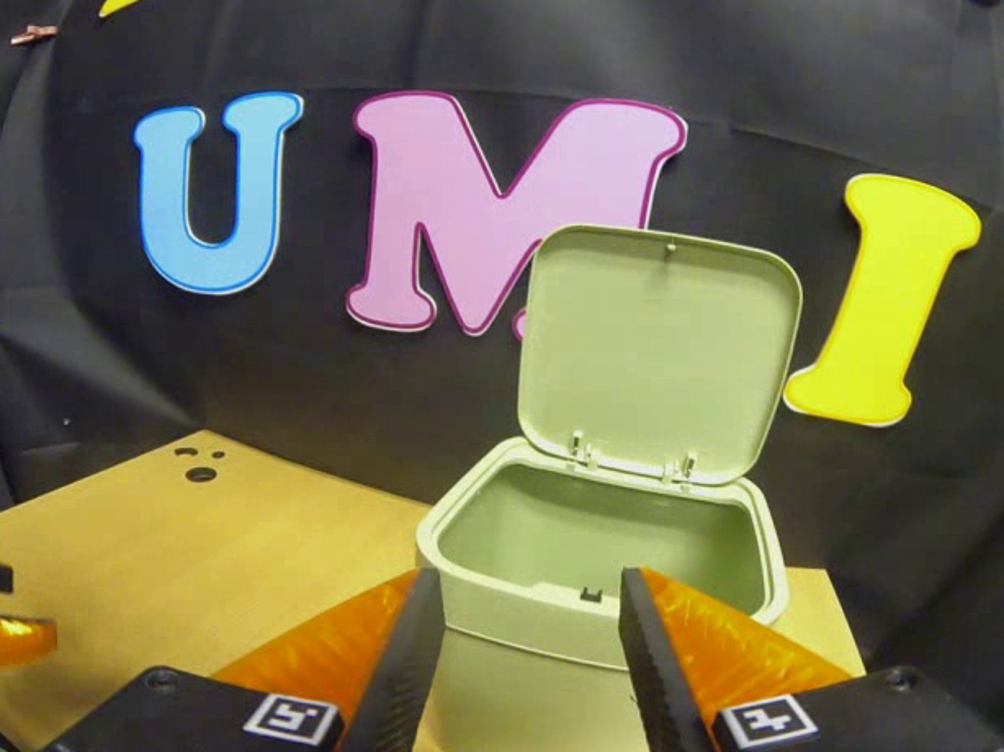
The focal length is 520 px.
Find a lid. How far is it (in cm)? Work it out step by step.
Pixel: (659, 308)
Edge pixels: (526, 333), (786, 373)
Size in the image = sqrt((786 - 526)^2 + (373 - 333)^2) = 263 px
True size ≈ 18.7 cm
Distance = focal length * true size / size in the image = 520 * 18.7 / 263 = 37.0 cm
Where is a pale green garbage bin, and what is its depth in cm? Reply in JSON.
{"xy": [617, 491], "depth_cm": 39.1}
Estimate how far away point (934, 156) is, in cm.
36.5
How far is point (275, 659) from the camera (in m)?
0.085
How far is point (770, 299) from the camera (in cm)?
31.5
